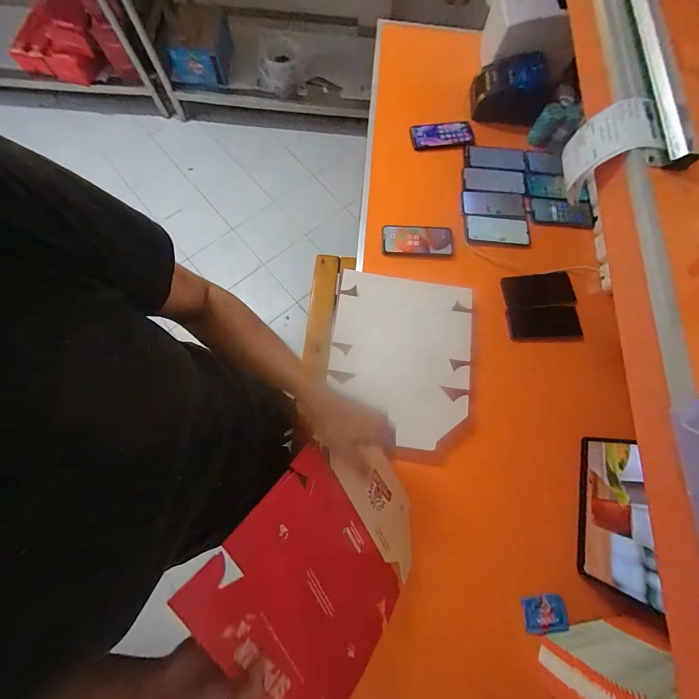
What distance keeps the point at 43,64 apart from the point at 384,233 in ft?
8.144

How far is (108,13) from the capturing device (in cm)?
148.3

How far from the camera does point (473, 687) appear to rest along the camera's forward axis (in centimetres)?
54.8

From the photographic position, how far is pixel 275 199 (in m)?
1.969

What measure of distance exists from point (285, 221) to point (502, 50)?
4.784ft

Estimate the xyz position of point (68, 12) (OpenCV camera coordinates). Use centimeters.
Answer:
(-141.0, -169.4, 151.1)

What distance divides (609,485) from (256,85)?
94.25 inches

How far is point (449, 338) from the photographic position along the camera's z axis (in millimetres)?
652

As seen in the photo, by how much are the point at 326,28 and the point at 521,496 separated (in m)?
2.766

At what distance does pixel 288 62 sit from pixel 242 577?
225.1 centimetres

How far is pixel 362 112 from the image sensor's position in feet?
5.702

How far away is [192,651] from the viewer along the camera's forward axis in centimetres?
32.2

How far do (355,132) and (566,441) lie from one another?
195.9cm

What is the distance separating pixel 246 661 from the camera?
1.042 ft

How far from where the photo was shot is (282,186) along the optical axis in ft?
6.458

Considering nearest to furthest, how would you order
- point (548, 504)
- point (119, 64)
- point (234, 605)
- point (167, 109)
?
point (234, 605), point (548, 504), point (119, 64), point (167, 109)

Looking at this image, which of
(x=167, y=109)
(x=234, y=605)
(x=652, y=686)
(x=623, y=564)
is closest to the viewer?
(x=234, y=605)

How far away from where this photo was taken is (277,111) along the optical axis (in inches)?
70.26

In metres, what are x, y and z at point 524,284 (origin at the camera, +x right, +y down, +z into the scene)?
(0.418, -0.155, 0.719)

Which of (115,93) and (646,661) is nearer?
(646,661)

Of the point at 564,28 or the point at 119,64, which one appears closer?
the point at 564,28

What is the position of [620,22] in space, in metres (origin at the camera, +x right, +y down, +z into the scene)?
(0.662, -0.800, 0.736)

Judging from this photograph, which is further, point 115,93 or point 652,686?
point 115,93
